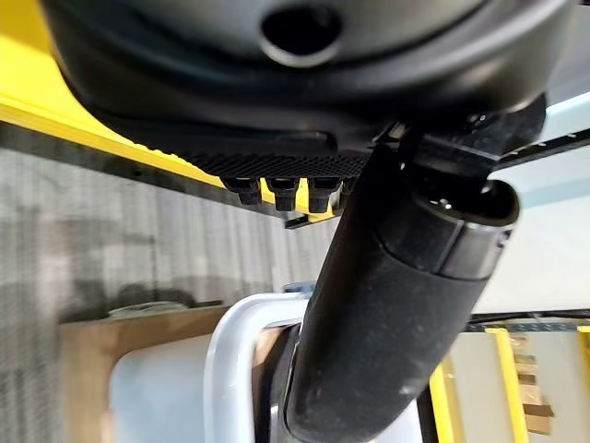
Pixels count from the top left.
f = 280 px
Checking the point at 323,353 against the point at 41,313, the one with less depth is the point at 323,353.
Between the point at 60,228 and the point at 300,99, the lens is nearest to the point at 300,99.
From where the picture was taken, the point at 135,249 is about 0.59 metres away.
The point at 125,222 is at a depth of 0.58 metres.
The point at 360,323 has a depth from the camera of 0.06 metres.
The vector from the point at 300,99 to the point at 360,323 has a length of 0.05 metres.
